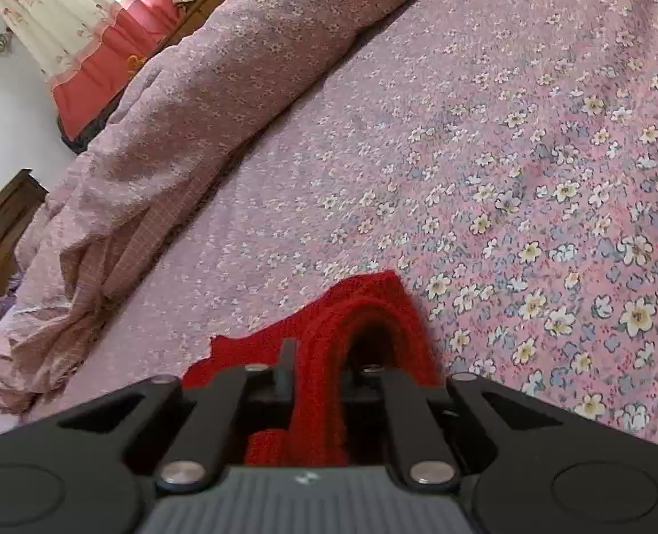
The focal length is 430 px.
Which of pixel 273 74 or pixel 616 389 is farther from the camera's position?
pixel 273 74

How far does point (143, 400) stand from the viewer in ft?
0.255

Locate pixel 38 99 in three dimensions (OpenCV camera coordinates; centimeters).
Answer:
(-187.1, -106.5, 212.7)

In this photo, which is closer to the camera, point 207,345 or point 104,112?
point 207,345

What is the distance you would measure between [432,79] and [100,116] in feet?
7.946

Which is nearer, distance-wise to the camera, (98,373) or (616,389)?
(616,389)

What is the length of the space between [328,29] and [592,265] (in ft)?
1.347

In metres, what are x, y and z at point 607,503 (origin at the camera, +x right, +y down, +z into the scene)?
(0.040, 0.034, 0.044)

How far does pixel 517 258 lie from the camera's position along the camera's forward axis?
15.9cm

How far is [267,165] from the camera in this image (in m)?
0.458

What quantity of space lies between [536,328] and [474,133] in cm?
12.9

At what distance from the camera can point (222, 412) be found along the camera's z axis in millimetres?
76

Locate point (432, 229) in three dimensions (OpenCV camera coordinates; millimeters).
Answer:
(51, -18, 207)

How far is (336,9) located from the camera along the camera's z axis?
16.26 inches

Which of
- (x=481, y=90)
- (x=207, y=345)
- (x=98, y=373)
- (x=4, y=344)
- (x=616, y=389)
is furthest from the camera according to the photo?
(x=4, y=344)

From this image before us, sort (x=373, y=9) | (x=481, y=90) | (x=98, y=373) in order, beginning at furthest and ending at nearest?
(x=98, y=373), (x=373, y=9), (x=481, y=90)

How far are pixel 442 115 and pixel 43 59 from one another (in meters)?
2.789

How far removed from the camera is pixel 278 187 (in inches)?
15.44

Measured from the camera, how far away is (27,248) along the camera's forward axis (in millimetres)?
979

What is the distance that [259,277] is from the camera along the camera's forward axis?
32.4 cm

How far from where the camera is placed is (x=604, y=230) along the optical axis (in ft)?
0.433

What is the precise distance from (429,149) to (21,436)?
248 millimetres

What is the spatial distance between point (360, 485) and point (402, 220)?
18.8cm
